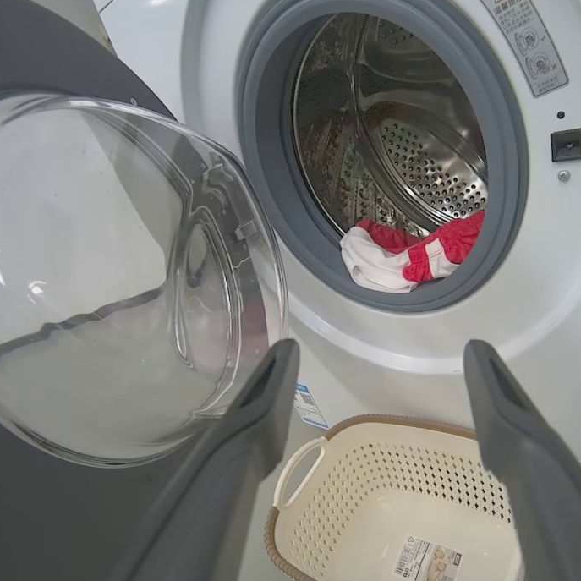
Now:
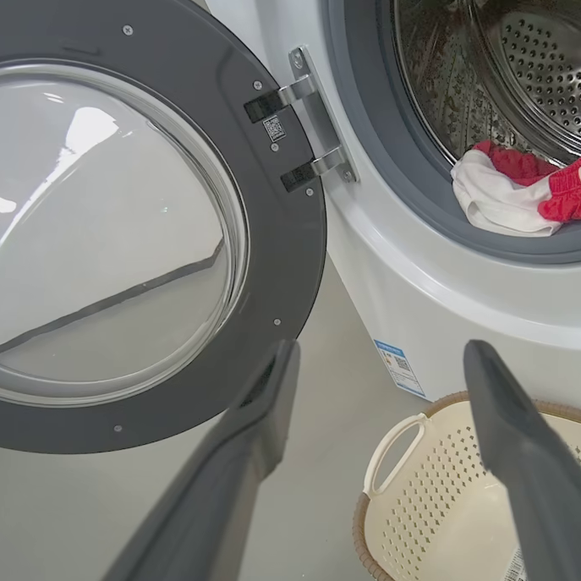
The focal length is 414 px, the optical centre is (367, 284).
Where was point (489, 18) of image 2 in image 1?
[371, 121]
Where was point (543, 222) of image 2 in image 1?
[405, 282]
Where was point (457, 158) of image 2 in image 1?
[344, 230]
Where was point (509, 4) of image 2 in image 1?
[385, 113]
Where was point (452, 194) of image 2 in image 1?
[341, 259]
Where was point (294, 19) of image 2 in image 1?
[217, 124]
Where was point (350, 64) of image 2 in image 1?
[262, 161]
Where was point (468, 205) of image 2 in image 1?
[353, 268]
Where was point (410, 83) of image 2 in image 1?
[309, 173]
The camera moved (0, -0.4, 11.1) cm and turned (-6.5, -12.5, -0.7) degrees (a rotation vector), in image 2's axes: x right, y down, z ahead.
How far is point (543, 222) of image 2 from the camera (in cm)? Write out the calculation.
Same point in image 1: (405, 282)
Lens distortion: small
Without the rotation = (405, 282) rotated by (6.5, 12.5, 0.7) degrees = (501, 235)
Shift in x = 501 - 543 = -42 px
Pixels from centre = 501 - 367 = 134 px
Depth = (focal length * move right - pixels from centre * move ahead) / shift = (414 * 0 - 134 * 11.1) / (-42) = (0 - 1487.4) / (-42) = -1487.4 / (-42) = 35.4 cm
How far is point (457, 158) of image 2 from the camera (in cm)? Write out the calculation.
Same point in image 1: (344, 230)
Lens distortion: small
Without the rotation = (344, 230) rotated by (6.5, 12.5, 0.7) degrees = (437, 180)
Shift in y = 180 - 158 = 22 px
Pixels from centre = 180 - 284 = -104 px
Depth = (focal length * move down - pixels from centre * move ahead) / shift = (414 * (-0.4) - (-104) * 11.1) / 22 = (-165.6 - (-1154.4)) / 22 = 988.8 / 22 = 44.9 cm
